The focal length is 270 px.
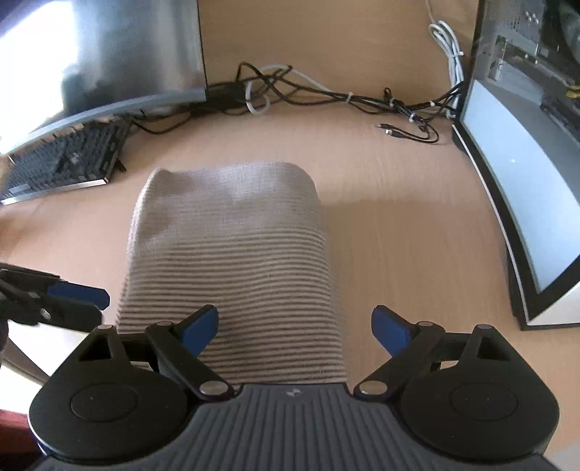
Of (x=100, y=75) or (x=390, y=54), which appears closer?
(x=100, y=75)

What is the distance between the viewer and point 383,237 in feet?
0.849

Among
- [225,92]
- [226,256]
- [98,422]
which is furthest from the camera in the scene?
[225,92]

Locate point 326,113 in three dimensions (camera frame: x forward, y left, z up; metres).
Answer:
(0.422, -0.059, 0.215)

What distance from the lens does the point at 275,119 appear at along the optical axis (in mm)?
414

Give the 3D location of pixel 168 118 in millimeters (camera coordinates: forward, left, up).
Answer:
(449, 239, 237)

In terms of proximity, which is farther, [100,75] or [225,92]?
[225,92]

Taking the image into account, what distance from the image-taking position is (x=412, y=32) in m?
0.323

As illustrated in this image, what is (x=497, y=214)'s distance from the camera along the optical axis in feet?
0.774

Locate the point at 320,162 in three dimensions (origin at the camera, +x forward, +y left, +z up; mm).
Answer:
(335, -38, 99)

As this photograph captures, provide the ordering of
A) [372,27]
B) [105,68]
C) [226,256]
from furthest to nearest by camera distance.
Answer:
[372,27] → [105,68] → [226,256]

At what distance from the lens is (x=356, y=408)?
0.049m

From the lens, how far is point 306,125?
15.70 inches

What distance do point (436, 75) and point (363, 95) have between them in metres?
0.151

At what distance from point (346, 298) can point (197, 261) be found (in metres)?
0.130

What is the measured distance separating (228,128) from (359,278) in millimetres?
320

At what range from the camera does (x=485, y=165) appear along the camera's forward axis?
0.938 ft

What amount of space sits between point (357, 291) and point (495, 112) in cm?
30.3

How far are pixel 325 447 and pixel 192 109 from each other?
1.720ft

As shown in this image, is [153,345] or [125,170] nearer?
[153,345]

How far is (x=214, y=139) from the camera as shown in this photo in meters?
0.387

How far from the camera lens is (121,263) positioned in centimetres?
24.6

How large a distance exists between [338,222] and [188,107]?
378 mm
